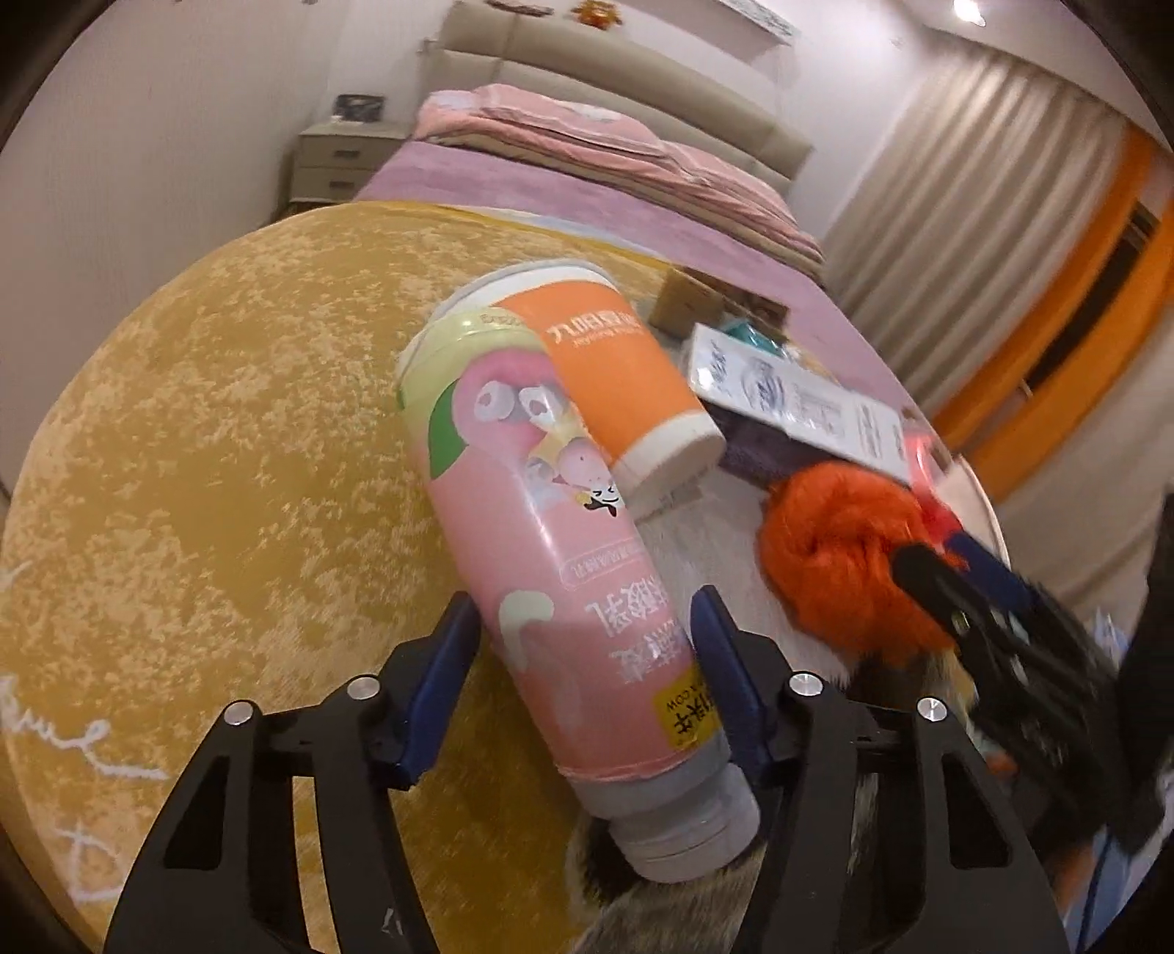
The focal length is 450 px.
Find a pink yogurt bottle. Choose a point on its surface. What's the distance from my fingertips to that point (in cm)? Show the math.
Where the fingertips would meet: pixel (587, 605), depth ≈ 13.1 cm
Pink yogurt bottle: pixel (564, 584), depth ≈ 9.8 cm
Ahead = object depth − fingertip depth = 9.8 − 13.1 = -3.3 cm
Right of the fingertips ≈ -0.5 cm
Down from the fingertips ≈ -1.3 cm
Distance = √(ahead² + right² + down²) = √((-3.3)² + (-0.5)² + (-1.3)²) = 3.6 cm
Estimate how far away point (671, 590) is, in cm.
16.9
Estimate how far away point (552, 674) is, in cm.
9.5
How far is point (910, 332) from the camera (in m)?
1.661
